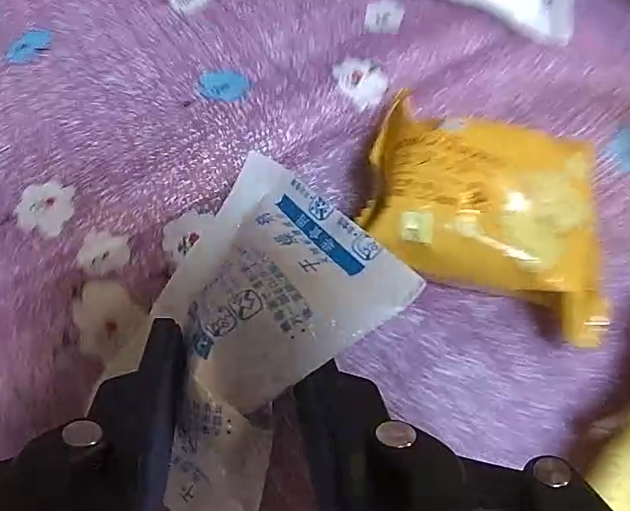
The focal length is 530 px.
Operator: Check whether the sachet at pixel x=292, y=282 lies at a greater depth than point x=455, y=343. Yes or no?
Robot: No.
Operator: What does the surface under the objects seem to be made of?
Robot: Soft, fuzzy plush fabric
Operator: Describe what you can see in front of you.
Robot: A fuzzy purple blanket with white flowers and blue spots fills the view. On it are white packets with blue printing near my black gripper fingers, and a shiny yellow-orange wrapped package to the right. Parts of a white item and a yellow item also show at the edges.
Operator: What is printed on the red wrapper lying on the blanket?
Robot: The wrapper on the blanket is yellow-orange rather than red, and it has small dark printing on it.
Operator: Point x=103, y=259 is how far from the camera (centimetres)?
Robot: 15.3 cm.
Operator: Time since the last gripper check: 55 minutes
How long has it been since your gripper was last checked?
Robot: It has been 55 minutes since my gripper was last checked.
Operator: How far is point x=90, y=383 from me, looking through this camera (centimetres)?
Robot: 13.8 cm.
